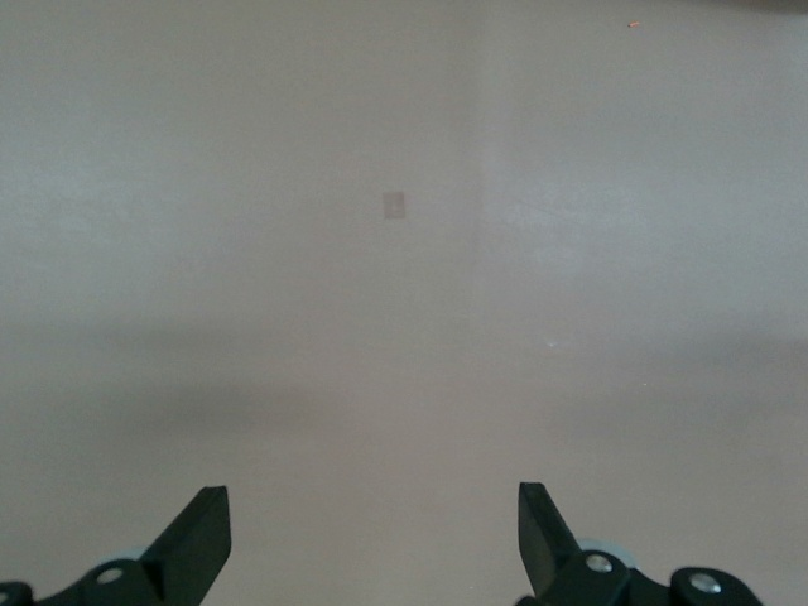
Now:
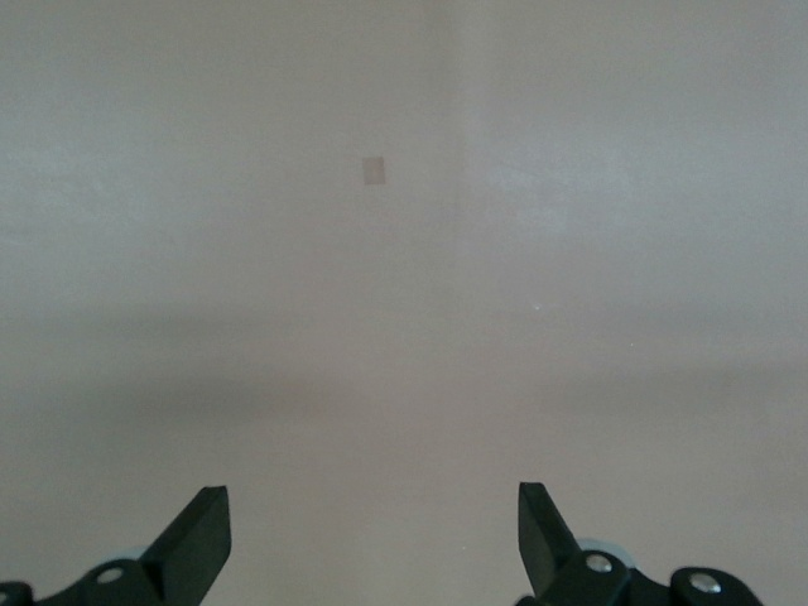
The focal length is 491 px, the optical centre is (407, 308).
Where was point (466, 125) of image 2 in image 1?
[486, 164]
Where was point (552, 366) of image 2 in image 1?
[565, 404]
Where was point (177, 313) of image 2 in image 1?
[192, 340]
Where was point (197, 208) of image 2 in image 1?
[218, 237]
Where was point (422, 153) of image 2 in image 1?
[442, 189]
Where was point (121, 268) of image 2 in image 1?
[139, 293]
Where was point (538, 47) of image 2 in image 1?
[558, 91]
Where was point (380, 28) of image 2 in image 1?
[405, 68]
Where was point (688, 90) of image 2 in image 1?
[703, 136]
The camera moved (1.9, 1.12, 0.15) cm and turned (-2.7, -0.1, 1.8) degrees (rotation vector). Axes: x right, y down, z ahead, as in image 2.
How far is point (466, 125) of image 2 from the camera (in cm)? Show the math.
Same point in image 1: (486, 164)
Lens distortion: small
Without the rotation = (486, 164) rotated by (2.7, 0.1, -1.8) degrees = (483, 136)
Shift in x = 483 − 466 = 17 px
Pixels from centre = 483 − 407 = 76 px
Depth = (focal length × move right − pixels from centre × move ahead) / shift = (491 × 1.9 − 76 × 0.15) / 17 = (932.9 − 11.4) / 17 = 921.5 / 17 = 54.2 cm
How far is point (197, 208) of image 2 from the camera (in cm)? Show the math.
Same point in image 1: (218, 237)
Lens distortion: small
Without the rotation = (218, 237) rotated by (2.7, 0.1, -1.8) degrees = (215, 219)
Shift in x = 215 − 197 = 18 px
Pixels from centre = 215 − 407 = -192 px
Depth = (focal length × move right − pixels from centre × move ahead) / shift = (491 × 1.9 − (-192) × 0.15) / 18 = (932.9 − (-28.8)) / 18 = 961.7 / 18 = 53.4 cm
